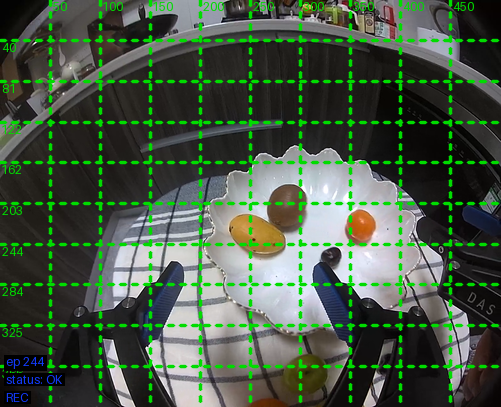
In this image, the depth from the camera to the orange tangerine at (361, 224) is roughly 0.23 m.
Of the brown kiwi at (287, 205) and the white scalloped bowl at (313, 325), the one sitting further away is the brown kiwi.
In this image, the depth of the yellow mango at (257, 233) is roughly 0.24 m.
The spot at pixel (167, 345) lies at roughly 0.19 m from the camera.
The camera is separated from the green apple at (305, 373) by 0.13 m.
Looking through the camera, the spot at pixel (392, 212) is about 0.23 m away.
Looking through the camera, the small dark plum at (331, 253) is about 0.22 m away.
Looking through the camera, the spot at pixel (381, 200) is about 0.25 m away.
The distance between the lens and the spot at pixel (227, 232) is 0.26 m.
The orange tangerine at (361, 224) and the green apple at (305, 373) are 0.20 m apart.
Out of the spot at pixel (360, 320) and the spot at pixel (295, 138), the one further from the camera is the spot at pixel (295, 138).
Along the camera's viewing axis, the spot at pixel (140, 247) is 0.30 m out.
